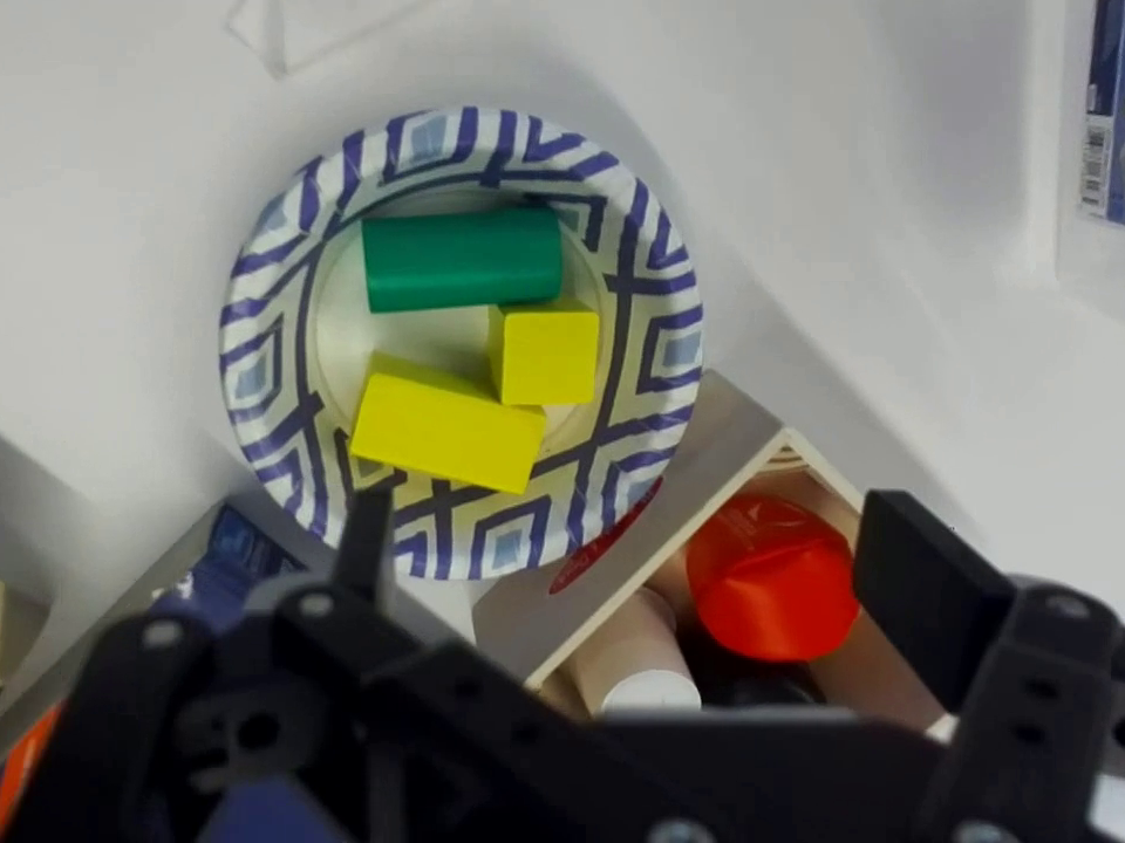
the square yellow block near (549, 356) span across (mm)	35
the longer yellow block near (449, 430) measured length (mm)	63
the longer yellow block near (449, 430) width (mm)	35
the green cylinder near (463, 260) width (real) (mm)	29
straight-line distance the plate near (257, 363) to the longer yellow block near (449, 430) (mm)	68
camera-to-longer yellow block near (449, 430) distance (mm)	284
